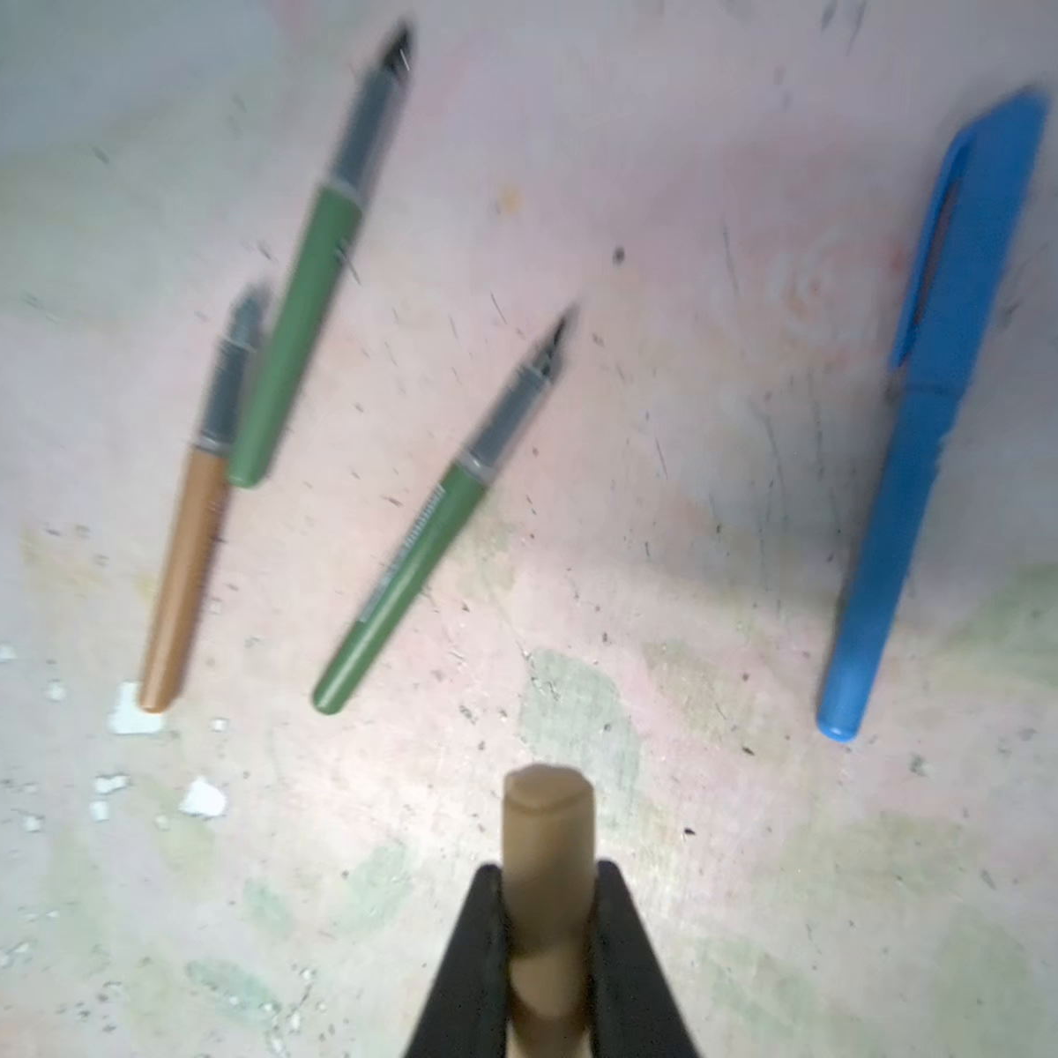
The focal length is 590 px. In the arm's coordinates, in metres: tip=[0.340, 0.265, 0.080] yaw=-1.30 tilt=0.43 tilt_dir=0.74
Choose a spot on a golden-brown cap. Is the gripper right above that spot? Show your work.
Golden-brown cap: pixel (547, 823)
Where the gripper would land: (537, 888)
Error right in the image: about 0.003 m
Error up in the image: about 0.016 m
Image right, in the arm's axes = (cos(yaw), sin(yaw)) = (cos(-1.30), sin(-1.30)) = (0.267, -0.964)
Image up, in the arm's axes = (-sin(yaw), cos(yaw)) = (0.964, 0.267)
Move = error right * image right + error up * image up = 0.003 * (0.267, -0.964) + 0.016 * (0.964, 0.267) = (0.016, 0.001) m
New position = tip + move = (0.340, 0.265) + (0.016, 0.001) = (0.356, 0.266) m
Length of the move = sqrt(0.016^2 + 0.001^2) = 0.016 m
Lined up (within 0.02 m)? 0.016 < 0.02, so yes
